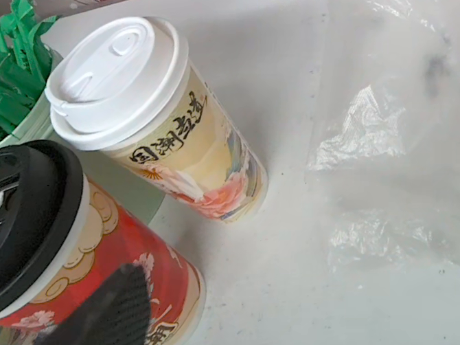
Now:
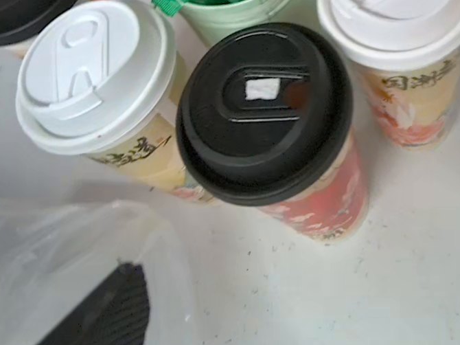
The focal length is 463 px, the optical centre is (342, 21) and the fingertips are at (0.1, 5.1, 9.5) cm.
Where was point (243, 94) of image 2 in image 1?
out of view
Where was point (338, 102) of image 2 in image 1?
[62, 187]
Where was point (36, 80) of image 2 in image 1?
out of view
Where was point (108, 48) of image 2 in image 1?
out of view
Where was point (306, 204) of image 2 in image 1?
[70, 301]
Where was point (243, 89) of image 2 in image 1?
out of view
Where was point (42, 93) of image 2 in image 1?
out of view
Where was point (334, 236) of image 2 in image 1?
[165, 335]
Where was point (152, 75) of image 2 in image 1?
out of view
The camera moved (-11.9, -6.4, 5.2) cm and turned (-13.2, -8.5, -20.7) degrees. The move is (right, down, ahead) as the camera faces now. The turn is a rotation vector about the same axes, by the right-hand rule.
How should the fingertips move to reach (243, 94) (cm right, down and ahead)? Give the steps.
Same point in image 1: out of view, so can't triangulate
Depth ~ 22.4 cm
Right of the camera ~ -4.8 cm
Down from the camera ~ 3.3 cm
From the fingertips = (right, down, depth) - fingertips = (-4.8, 3.3, 22.4) - (0.1, 5.1, 9.5) = (-4.9, -1.8, 12.9) cm
Between the fingers? no
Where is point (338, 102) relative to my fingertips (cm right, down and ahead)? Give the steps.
Same point in image 1: (62, 187)
Lens distortion: small
Without the rotation = (62, 187) rotated by (13.2, 8.5, 20.7) degrees = (137, -17)
Shift in x = 137 - 338 = -201 px
Pixels from centre = 137 - 342 = -205 px
Depth = (focal length * move right - pixels from centre * move ahead) / shift = (463 * (-11.9) - (-205) * 5.2) / (-201) = (-5509.7 - (-1066)) / (-201) = -4443.7 / (-201) = 22.1 cm
Right of the camera ~ -0.2 cm
Down from the camera ~ 3.6 cm
From the fingertips = (right, down, depth) - fingertips = (-0.2, 3.6, 22.1) - (0.1, 5.1, 9.5) = (-0.3, -1.5, 12.6) cm
Between the fingers? no
